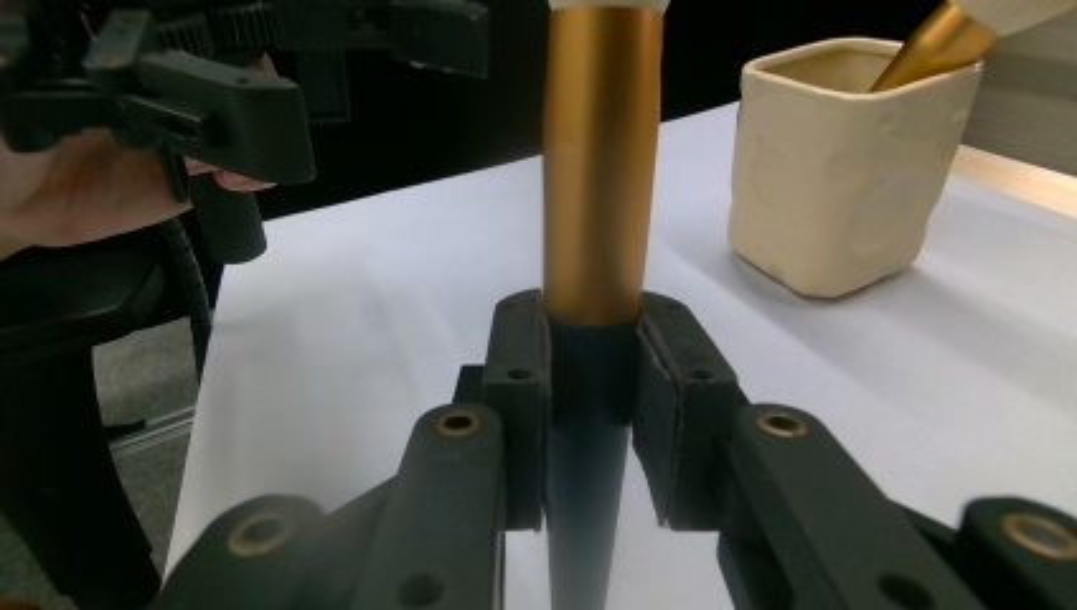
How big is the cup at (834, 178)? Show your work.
True size ≈ 13.5 cm
Opposite edges: (805, 293), (870, 39)
Size in pixels = √((870 - 805)² + (293 - 39)²) = 262 px
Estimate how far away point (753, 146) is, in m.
0.279
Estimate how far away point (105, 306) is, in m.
0.309
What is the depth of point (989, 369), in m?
0.238
